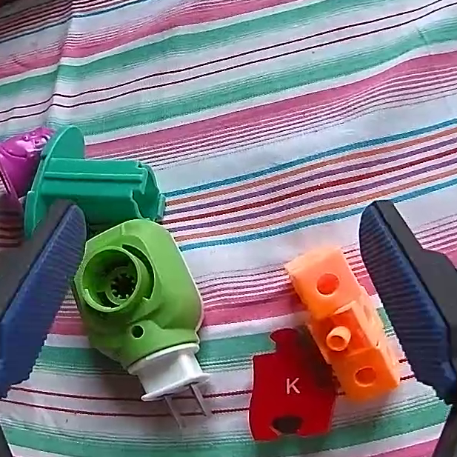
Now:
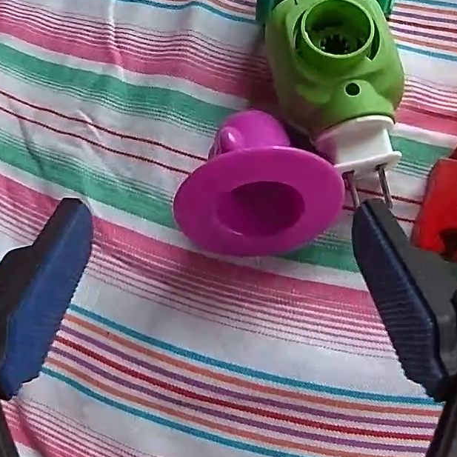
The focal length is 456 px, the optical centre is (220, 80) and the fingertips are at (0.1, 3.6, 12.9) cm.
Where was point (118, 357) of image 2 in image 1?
out of view
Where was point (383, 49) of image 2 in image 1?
[159, 284]
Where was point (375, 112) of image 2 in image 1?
[164, 347]
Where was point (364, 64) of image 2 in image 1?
[142, 305]
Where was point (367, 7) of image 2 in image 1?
[128, 247]
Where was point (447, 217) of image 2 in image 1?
[274, 407]
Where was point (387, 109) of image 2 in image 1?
[177, 338]
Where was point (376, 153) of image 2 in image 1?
[178, 379]
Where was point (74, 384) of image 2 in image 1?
out of view
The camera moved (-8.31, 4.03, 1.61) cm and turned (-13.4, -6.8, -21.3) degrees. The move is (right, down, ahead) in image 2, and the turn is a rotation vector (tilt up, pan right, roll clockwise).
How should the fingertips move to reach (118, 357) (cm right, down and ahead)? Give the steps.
Match in image 1: out of view, so can't triangulate
Estimated depth ≈ 14.7 cm
Right of the camera ≈ -3.9 cm
Down from the camera ≈ 10.5 cm
From the fingertips = (right, down, depth) - fingertips = (-3.9, 10.5, 14.7) - (0.1, 3.6, 12.9) = (-4.0, 6.9, 1.8) cm
Between the fingers? no
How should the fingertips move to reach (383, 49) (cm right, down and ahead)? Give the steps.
Match in image 1: (159, 284)
Lens distortion: too large to triangulate
Estimated depth ≈ 16.0 cm
Right of the camera ≈ 6.0 cm
Down from the camera ≈ -1.1 cm
From the fingertips = (right, down, depth) - fingertips = (6.0, -1.1, 16.0) - (0.1, 3.6, 12.9) = (5.9, -4.7, 3.1) cm
Between the fingers? no
